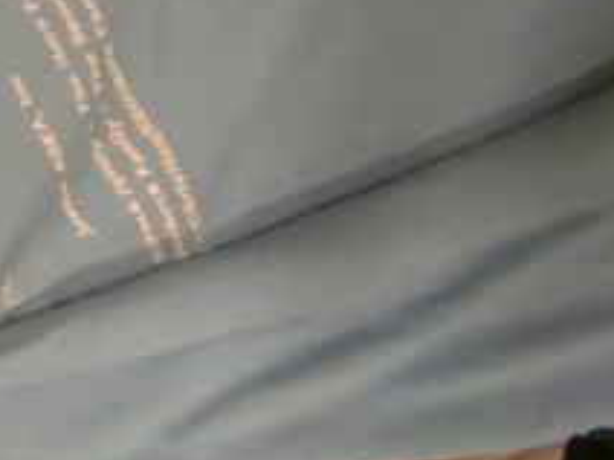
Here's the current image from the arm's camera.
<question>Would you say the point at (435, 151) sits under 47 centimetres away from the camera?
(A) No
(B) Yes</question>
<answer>B</answer>
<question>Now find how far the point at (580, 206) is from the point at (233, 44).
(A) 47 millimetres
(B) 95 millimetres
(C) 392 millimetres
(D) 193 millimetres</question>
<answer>B</answer>
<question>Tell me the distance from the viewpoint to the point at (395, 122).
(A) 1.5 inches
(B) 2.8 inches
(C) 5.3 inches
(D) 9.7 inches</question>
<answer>D</answer>
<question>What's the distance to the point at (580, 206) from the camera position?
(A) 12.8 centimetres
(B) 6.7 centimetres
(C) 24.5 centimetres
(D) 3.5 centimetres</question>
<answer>C</answer>
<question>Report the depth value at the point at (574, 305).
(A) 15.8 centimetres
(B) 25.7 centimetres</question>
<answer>B</answer>
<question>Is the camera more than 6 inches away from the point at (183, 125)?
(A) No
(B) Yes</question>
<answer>B</answer>
